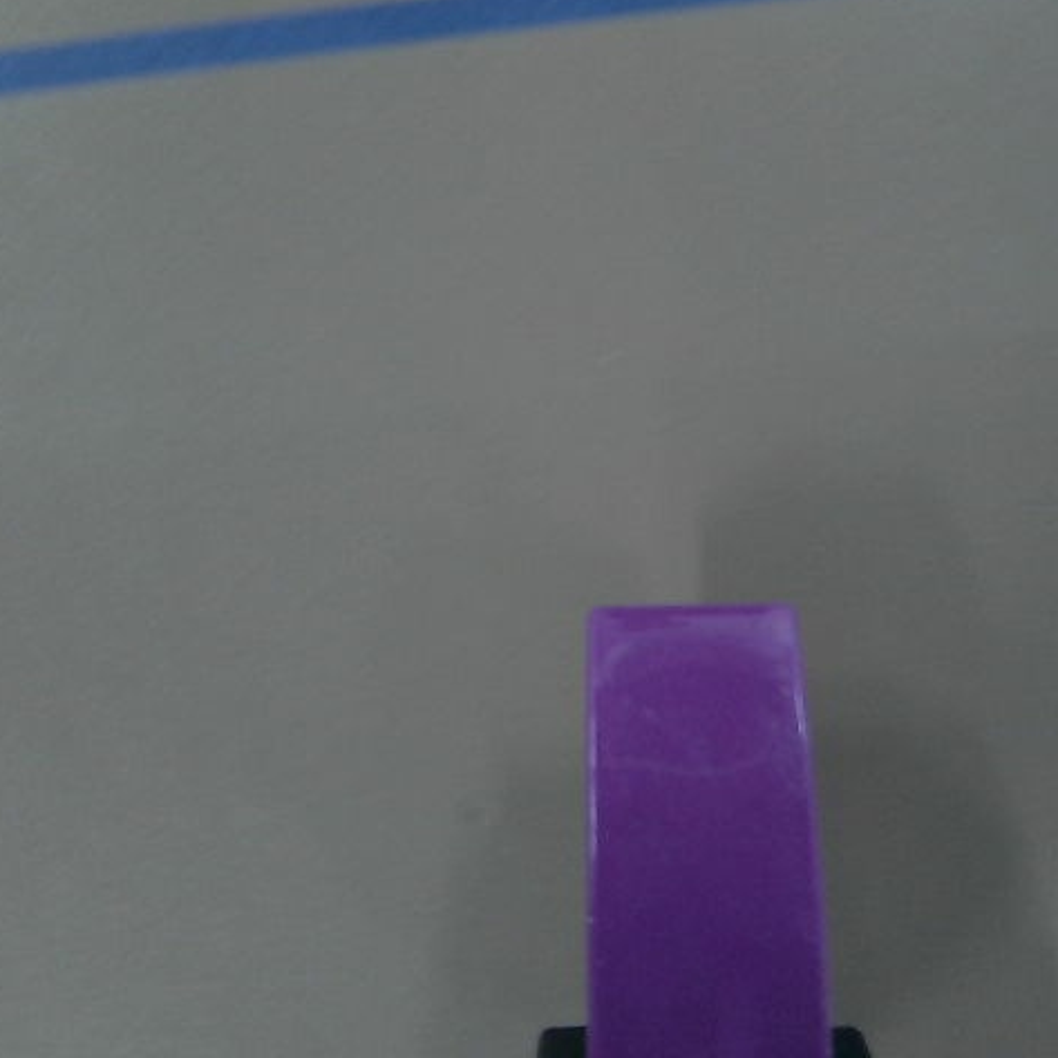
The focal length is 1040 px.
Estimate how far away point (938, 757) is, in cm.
20.0
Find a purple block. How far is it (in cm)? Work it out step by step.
Pixel: (705, 877)
Endpoints: (589, 832), (815, 832)
Apparent size = 815 - 589 = 226 px
Actual size ~ 3.1 cm
Depth = focal length * actual size / apparent size = 1040 * 3.1 / 226 = 14.3 cm
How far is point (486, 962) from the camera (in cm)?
19.7
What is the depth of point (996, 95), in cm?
21.5
